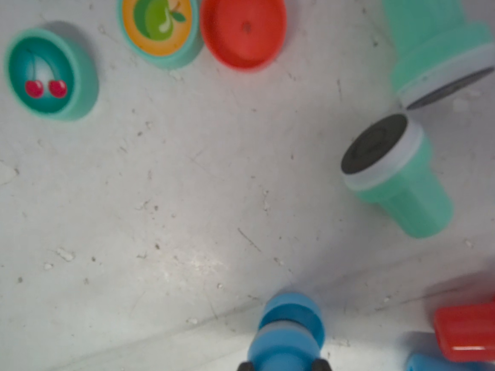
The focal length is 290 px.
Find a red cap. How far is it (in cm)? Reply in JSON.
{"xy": [242, 3], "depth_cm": 9.1}
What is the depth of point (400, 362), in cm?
12.2
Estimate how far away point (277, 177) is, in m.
0.11
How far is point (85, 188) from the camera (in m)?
0.11
